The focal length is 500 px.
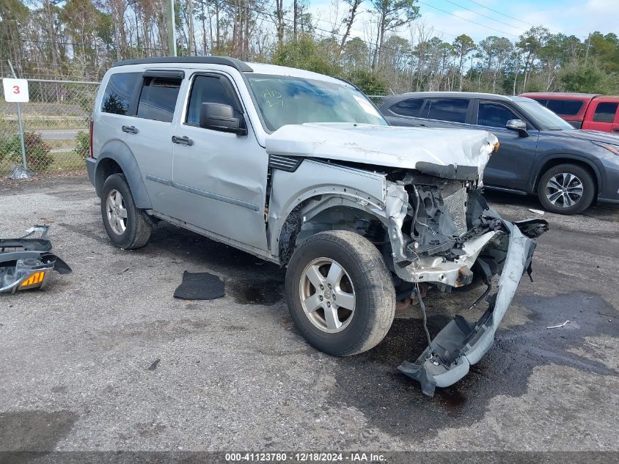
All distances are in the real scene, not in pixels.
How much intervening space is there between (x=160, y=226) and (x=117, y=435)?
4342mm

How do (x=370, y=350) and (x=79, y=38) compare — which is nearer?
(x=370, y=350)

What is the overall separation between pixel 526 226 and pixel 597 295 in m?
1.37

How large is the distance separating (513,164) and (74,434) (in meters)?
7.77

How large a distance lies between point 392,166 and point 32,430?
2519 mm

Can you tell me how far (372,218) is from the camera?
3416 millimetres

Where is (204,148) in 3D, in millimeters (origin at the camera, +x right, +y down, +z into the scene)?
(-924, -734, 4347)

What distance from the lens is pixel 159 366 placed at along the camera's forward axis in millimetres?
3269

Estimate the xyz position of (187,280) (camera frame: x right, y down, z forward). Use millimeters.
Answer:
(-1189, 471, 4819)

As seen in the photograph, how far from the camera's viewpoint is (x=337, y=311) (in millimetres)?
3395

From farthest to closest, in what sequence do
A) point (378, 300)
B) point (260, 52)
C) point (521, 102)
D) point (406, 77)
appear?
point (406, 77), point (260, 52), point (521, 102), point (378, 300)

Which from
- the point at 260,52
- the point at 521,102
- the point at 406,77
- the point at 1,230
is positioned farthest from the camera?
the point at 406,77

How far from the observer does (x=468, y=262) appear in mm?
3370

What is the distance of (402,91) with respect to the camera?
32099mm

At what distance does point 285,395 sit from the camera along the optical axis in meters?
2.98

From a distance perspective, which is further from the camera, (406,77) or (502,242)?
(406,77)

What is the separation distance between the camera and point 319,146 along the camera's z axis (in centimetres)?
345

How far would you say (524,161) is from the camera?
27.2 feet

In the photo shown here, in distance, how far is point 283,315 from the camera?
162 inches

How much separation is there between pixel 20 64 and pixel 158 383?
34725 millimetres

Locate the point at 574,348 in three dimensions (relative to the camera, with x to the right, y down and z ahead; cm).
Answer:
(201, 88, 376)

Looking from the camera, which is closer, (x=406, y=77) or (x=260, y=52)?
(x=260, y=52)

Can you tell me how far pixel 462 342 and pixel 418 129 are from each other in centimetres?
181
